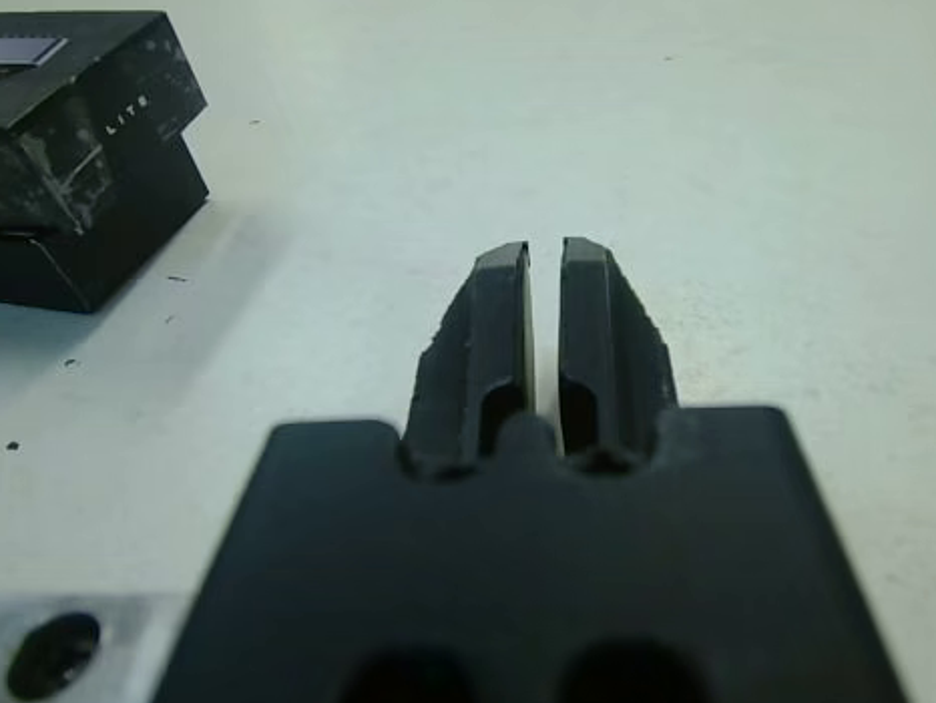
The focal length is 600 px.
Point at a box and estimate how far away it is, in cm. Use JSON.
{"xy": [49, 238], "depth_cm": 12.3}
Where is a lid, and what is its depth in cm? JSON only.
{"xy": [29, 95], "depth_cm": 11.4}
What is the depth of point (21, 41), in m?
0.131
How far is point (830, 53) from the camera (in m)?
0.232
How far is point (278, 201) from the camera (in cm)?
16.5
